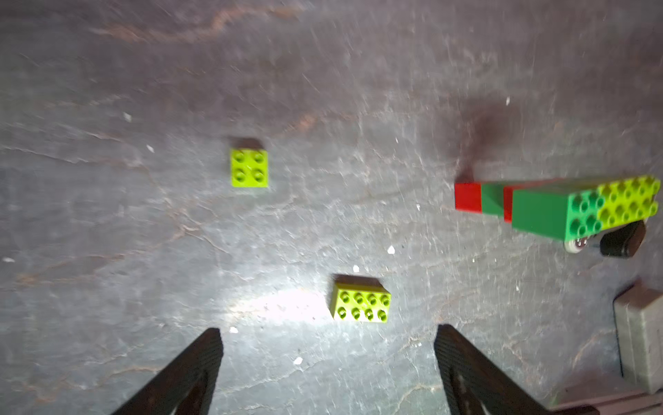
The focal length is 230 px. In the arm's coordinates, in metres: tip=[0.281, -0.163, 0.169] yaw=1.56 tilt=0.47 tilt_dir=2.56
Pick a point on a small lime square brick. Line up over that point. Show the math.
Small lime square brick: at (248, 168)
Where the gripper would land: (289, 245)
Offset right in the image: about -0.039 m
Offset up in the image: about 0.073 m
Image right, in the arm's axes = (cos(yaw), sin(yaw)) = (cos(1.56), sin(1.56)) = (0.011, 1.000)
Image up, in the arm's axes = (-sin(yaw), cos(yaw)) = (-1.000, 0.011)
Move = offset right * image right + offset up * image up = -0.039 * (0.011, 1.000) + 0.073 * (-1.000, 0.011) = (-0.073, -0.038) m
Goal = tip + move = (0.281, -0.163) + (-0.073, -0.038) = (0.208, -0.201) m
Length of the move = sqrt((-0.073)^2 + (-0.038)^2) = 0.082 m
Lined up to begin with (within 0.02 m)? 0.082 >= 0.02, so no
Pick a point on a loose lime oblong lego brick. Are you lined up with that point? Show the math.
Loose lime oblong lego brick: at (360, 301)
Where the gripper would land: (289, 245)
Offset right in the image: about 0.073 m
Offset up in the image: about -0.058 m
Image right, in the arm's axes = (cos(yaw), sin(yaw)) = (cos(1.56), sin(1.56)) = (0.011, 1.000)
Image up, in the arm's axes = (-sin(yaw), cos(yaw)) = (-1.000, 0.011)
Move = offset right * image right + offset up * image up = 0.073 * (0.011, 1.000) + (-0.058) * (-1.000, 0.011) = (0.059, 0.072) m
Goal = tip + move = (0.281, -0.163) + (0.059, 0.072) = (0.340, -0.091) m
Length of the move = sqrt(0.059^2 + 0.072^2) = 0.093 m
Lined up (within 0.02 m)? 0.093 >= 0.02, so no
